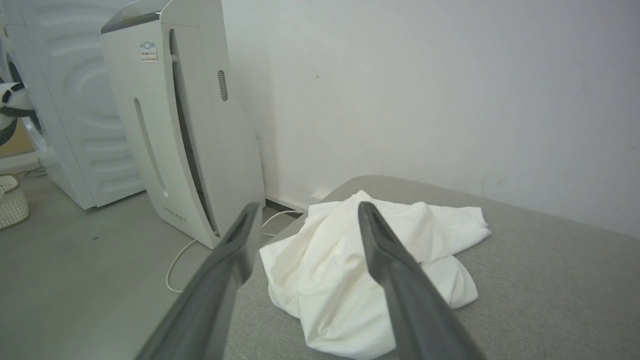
<question>camera to the spot at (349, 260) longer than camera to the spot at (142, 38)?</question>
<answer>No</answer>
<question>Say how much deeper the spot at (308, 167) sits than the spot at (419, 242). I need it in cm.</question>
<answer>66.0 centimeters</answer>
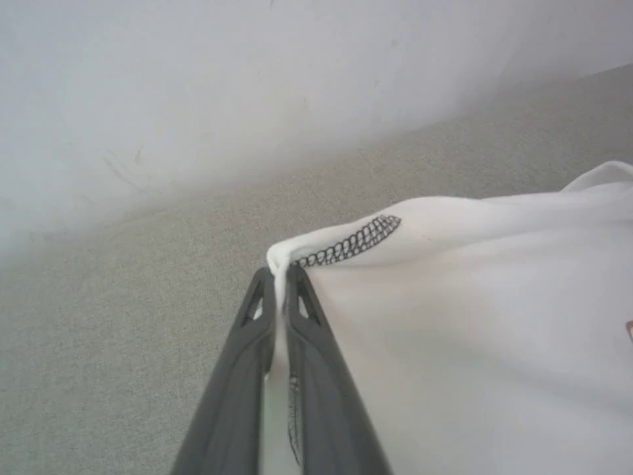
<question>camera to the spot at (51, 422) longer than camera to the spot at (513, 51)?</question>
<answer>No</answer>
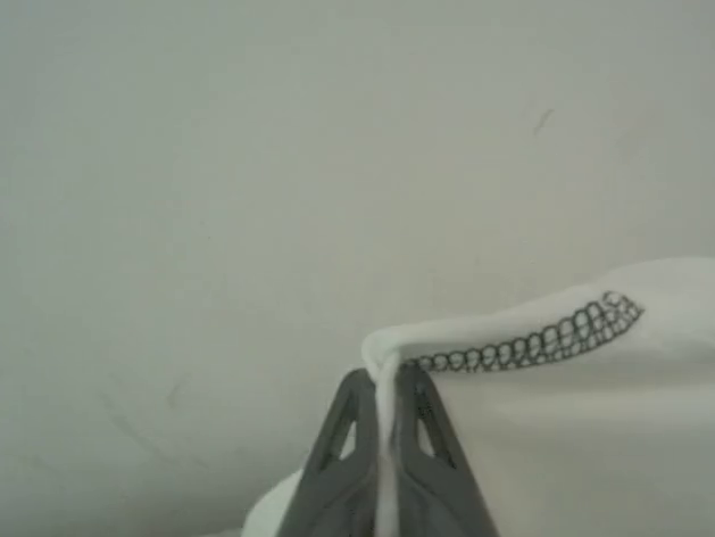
<question>camera to the spot at (563, 116) longer than camera to the spot at (72, 3)?</question>
<answer>Yes</answer>
